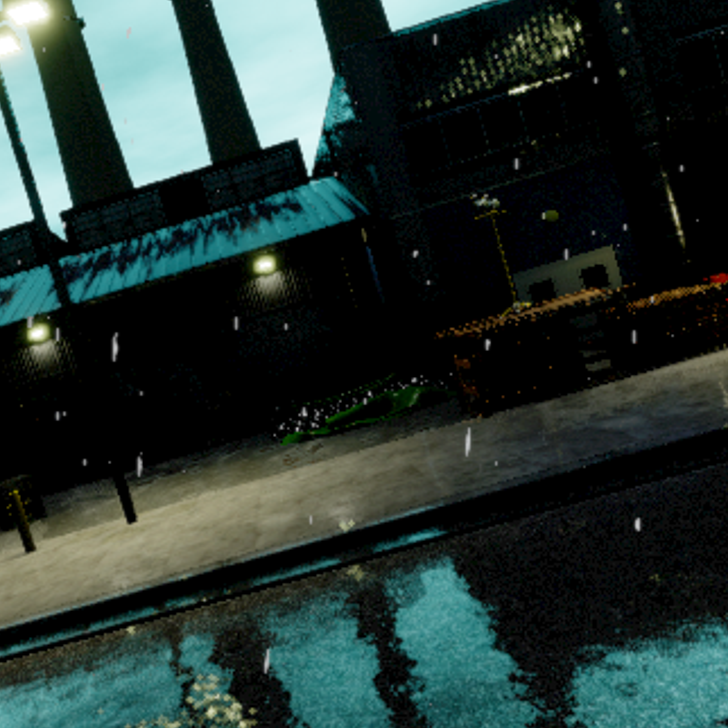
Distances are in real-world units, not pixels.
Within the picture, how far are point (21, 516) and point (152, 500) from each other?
3437 millimetres

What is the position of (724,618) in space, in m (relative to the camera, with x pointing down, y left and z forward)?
(1.85, -2.54, 5.70)

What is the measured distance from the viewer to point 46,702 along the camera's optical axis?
6790 millimetres

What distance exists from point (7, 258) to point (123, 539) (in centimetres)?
2280

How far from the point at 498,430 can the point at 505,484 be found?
3.56 meters

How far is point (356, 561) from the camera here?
870 centimetres

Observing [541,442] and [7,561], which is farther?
[7,561]

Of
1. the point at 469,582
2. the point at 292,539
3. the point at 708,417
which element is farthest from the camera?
the point at 708,417

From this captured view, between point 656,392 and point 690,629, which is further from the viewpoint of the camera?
point 656,392

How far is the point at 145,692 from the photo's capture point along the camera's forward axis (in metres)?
6.51

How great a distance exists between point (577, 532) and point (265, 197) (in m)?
24.3

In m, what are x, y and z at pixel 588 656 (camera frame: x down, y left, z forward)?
(2.14, -1.58, 5.55)

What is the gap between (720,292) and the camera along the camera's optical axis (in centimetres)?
1490

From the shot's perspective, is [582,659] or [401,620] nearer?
[582,659]

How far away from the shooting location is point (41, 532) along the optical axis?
1552cm

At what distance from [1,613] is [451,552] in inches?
244

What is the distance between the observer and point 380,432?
16.8 metres

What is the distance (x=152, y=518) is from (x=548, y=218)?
1460 centimetres

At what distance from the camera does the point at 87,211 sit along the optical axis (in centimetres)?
3032

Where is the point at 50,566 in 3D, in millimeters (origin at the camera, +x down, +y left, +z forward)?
(3408, 5273, 11366)

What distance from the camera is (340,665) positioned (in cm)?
623

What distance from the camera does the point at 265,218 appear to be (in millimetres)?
25564

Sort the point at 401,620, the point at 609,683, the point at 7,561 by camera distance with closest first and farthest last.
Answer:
1. the point at 609,683
2. the point at 401,620
3. the point at 7,561
